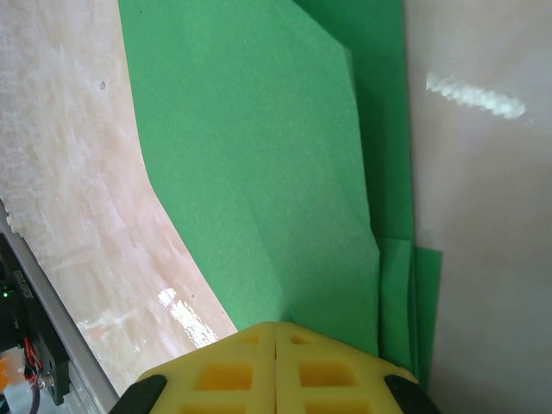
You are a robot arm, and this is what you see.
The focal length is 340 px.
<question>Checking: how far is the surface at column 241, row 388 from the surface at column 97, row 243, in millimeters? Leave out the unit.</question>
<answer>138</answer>
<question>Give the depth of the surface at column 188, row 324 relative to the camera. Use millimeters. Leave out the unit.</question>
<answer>127</answer>
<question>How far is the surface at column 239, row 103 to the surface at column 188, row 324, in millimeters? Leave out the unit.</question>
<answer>85</answer>
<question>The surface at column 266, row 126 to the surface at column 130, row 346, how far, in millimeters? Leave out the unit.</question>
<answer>147</answer>
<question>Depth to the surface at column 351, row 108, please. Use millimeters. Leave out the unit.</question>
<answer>64</answer>
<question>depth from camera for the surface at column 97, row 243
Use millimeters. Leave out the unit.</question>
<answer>176</answer>
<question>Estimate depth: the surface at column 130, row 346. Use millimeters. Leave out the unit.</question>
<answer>172</answer>
